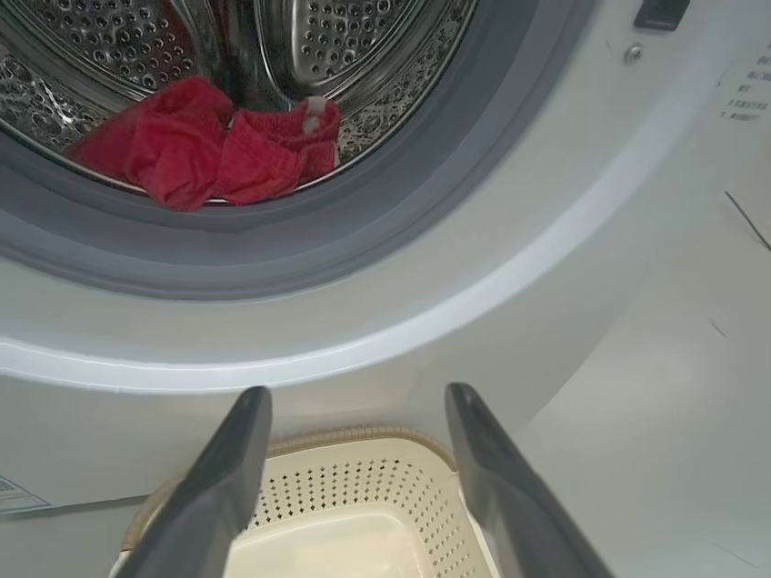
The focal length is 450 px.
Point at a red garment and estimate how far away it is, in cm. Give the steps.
Position in the image: (281, 144)
Edges: (221, 161), (336, 141)
Span in pixels = sqrt((336 - 221)^2 + (161 - 141)^2) = 117 px
Real span ≈ 7.7 cm
Distance = focal length * real span / span in pixels = 450 * 7.7 / 117 = 29.6 cm
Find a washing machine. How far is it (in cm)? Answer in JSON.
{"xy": [30, 323], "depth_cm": 25.7}
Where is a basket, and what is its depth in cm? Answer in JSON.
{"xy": [362, 573], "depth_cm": 43.1}
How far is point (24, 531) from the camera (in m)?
0.430
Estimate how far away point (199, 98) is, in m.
0.304
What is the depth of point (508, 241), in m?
0.274
